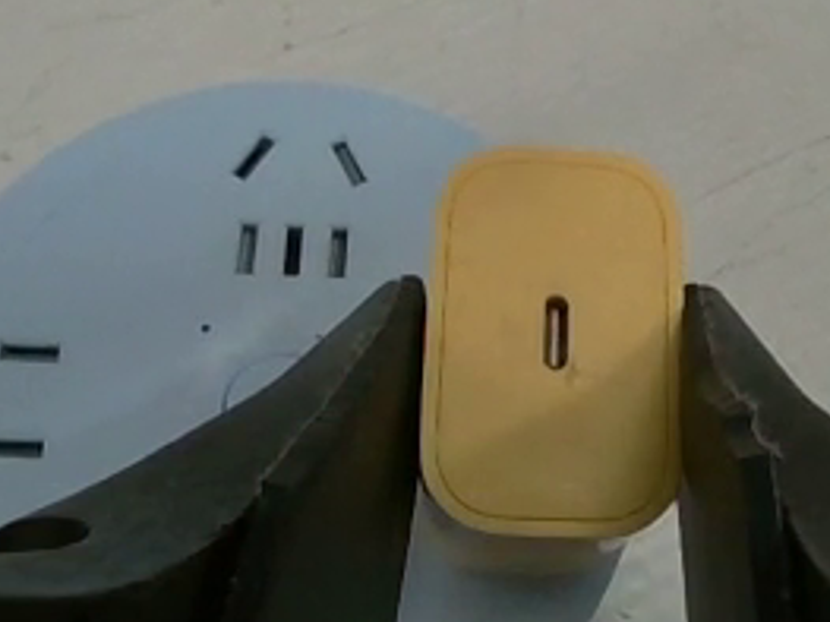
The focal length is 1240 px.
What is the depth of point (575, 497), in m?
0.123
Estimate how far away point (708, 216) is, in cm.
21.4
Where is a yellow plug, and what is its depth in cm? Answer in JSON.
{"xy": [547, 434], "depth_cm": 12.4}
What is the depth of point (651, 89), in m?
0.223
